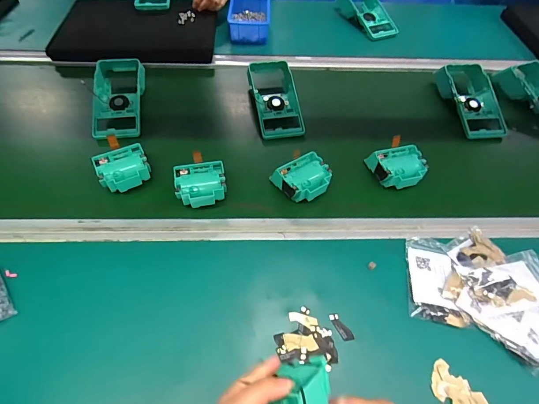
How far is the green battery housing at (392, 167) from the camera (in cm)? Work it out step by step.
Endpoints: (365, 165), (428, 165)
True size ≈ 10.2 cm
Size in the image = 428 - 365 = 63 px
Focal length ≈ 330 px
Distance = focal length * true size / size in the image = 330 * 10.2 / 63 = 53.4 cm
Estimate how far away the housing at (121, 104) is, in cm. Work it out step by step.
Endpoints: (120, 59), (118, 138)
True size ≈ 14.6 cm
Size in the image = sqrt((120 - 118)^2 + (138 - 59)^2) = 79 px
Distance = focal length * true size / size in the image = 330 * 14.6 / 79 = 61.0 cm
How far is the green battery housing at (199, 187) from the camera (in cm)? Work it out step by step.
Endpoints: (173, 184), (226, 184)
True size ≈ 7.9 cm
Size in the image = 226 - 173 = 53 px
Distance = focal length * true size / size in the image = 330 * 7.9 / 53 = 49.2 cm
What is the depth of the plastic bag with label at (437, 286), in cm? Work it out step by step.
Endpoints: (435, 239), (440, 323)
True size ≈ 11.2 cm
Size in the image = sqrt((440 - 435)^2 + (323 - 239)^2) = 84 px
Distance = focal length * true size / size in the image = 330 * 11.2 / 84 = 44.0 cm
